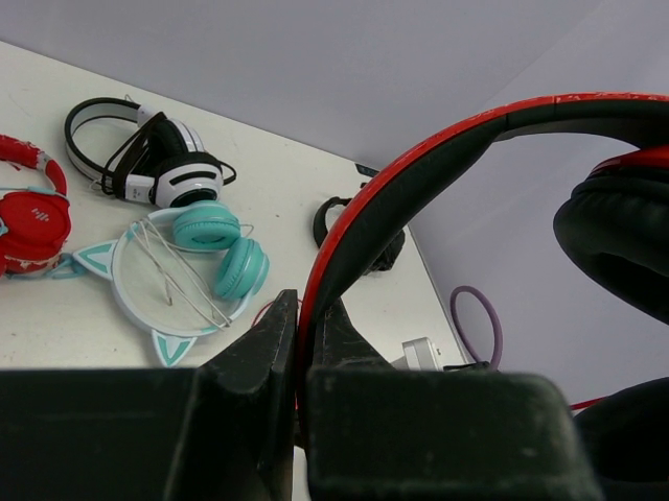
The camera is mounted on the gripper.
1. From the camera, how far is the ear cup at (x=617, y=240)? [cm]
about 12.5 cm
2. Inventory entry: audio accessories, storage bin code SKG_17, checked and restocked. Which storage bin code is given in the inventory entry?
SKG_17
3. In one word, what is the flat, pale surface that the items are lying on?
Table
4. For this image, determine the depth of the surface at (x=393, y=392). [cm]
about 3.4 cm
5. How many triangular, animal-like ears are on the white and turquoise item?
Two
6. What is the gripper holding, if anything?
It is holding a pair of red and black headphones by the headband.
